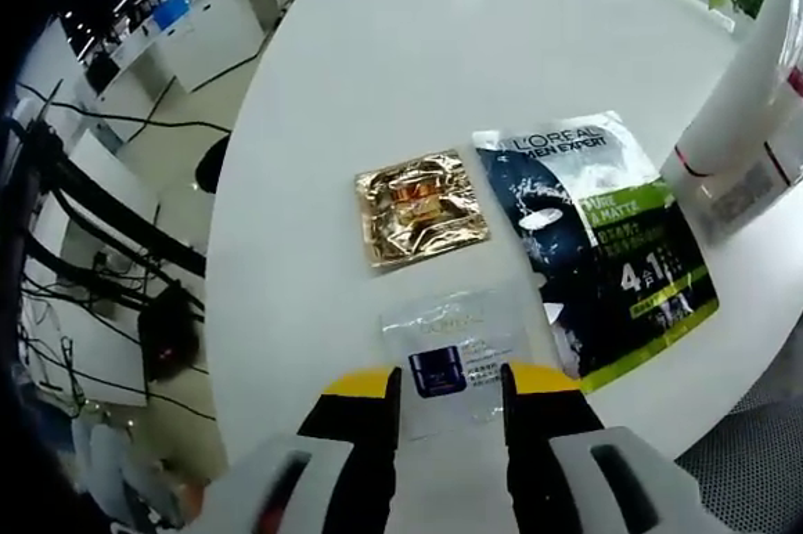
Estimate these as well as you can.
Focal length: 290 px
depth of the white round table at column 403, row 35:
24.9cm
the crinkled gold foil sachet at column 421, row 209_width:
6.4cm
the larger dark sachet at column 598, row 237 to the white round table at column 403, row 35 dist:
26.4cm
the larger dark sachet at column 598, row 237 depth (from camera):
14.2cm
